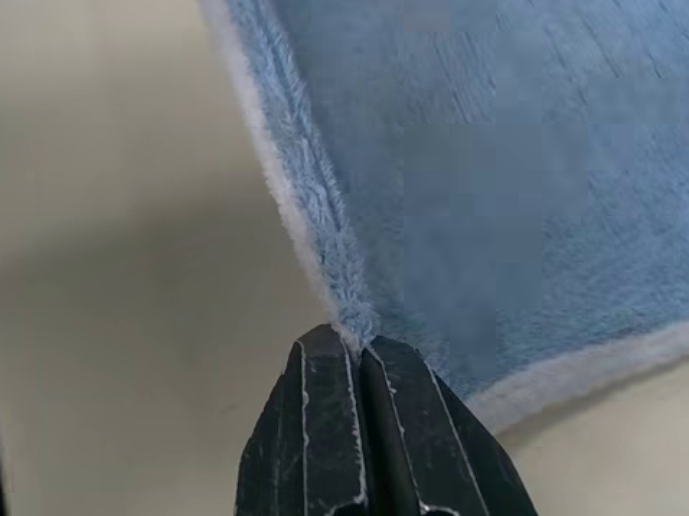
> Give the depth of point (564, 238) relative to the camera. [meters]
It's roughly 0.127 meters from the lens.
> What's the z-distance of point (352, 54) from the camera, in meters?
Estimated at 0.144 meters.
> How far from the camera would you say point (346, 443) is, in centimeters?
6.3 centimeters from the camera.
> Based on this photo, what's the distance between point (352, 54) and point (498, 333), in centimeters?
7.7 centimeters
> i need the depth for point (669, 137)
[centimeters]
Its depth is about 13.8 centimeters.
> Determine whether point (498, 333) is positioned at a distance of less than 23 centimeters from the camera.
Yes
